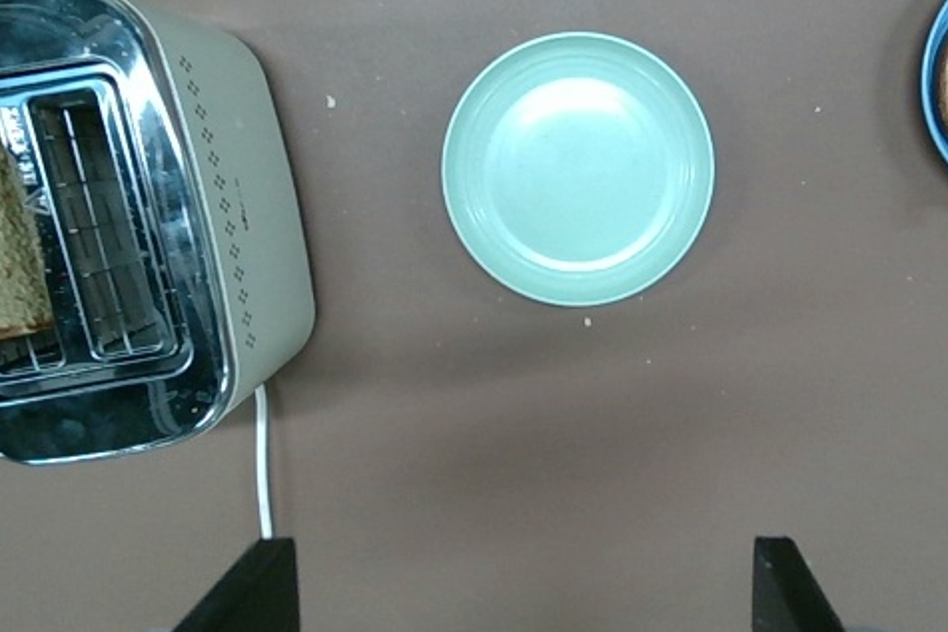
Want the toaster farther from the image centre? Push it from which side, right or left?
right
Which image half, left or right, should the arm drop a lid in so it is on the other side from the toaster?
right
